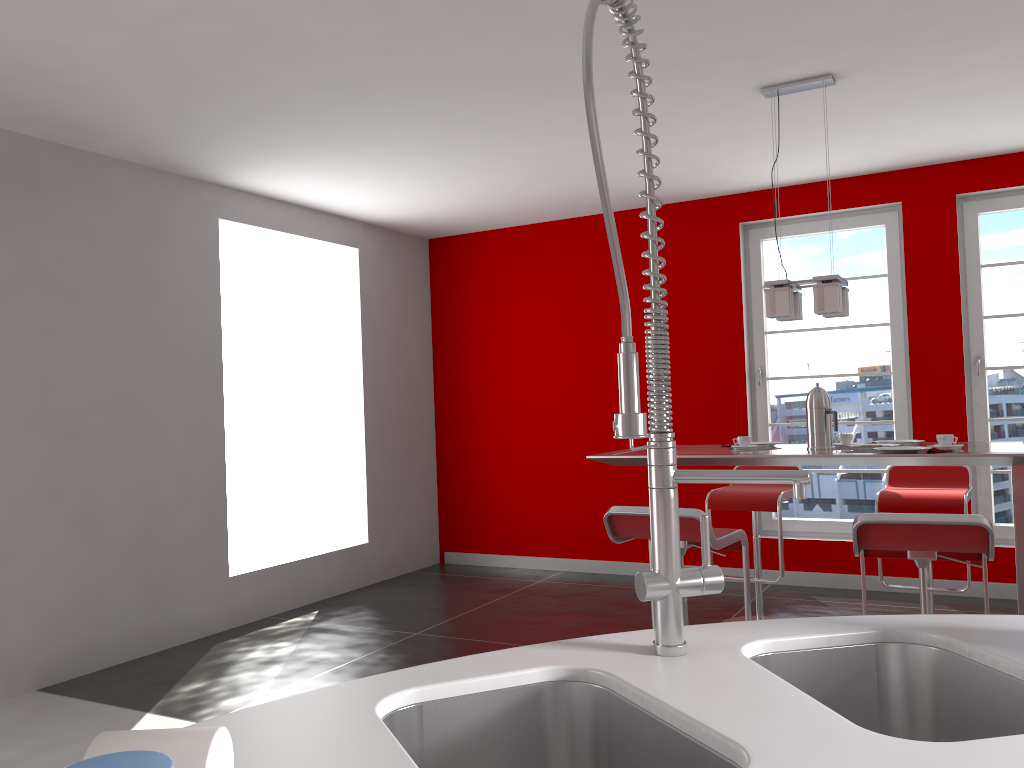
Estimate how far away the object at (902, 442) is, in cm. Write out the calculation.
Opposite edges: (872, 442), (926, 442)
Real size ≈ 24.1 cm
Size in pixels = 926 − 872 = 54 px
Focal length ≈ 890 px
Distance from the camera = focal length × real size / size in pixels = 890 × 24.1 / 54 = 397.2 cm
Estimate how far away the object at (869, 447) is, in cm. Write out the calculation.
Opposite edges: (839, 445), (899, 445)
Real size ≈ 25.3 cm
Size in pixels = 899 − 839 = 60 px
Distance from the camera = focal length × real size / size in pixels = 890 × 25.3 / 60 = 375.3 cm
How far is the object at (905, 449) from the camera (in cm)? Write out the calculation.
Opposite edges: (873, 448), (929, 448)
Real size ≈ 21.8 cm
Size in pixels = 929 − 873 = 56 px
Distance from the camera = focal length × real size / size in pixels = 890 × 21.8 / 56 = 346.5 cm
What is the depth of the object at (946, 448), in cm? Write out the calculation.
Opposite edges: (928, 447), (962, 447)
Real size ≈ 13.6 cm
Size in pixels = 962 − 928 = 34 px
Distance from the camera = focal length × real size / size in pixels = 890 × 13.6 / 34 = 356.0 cm
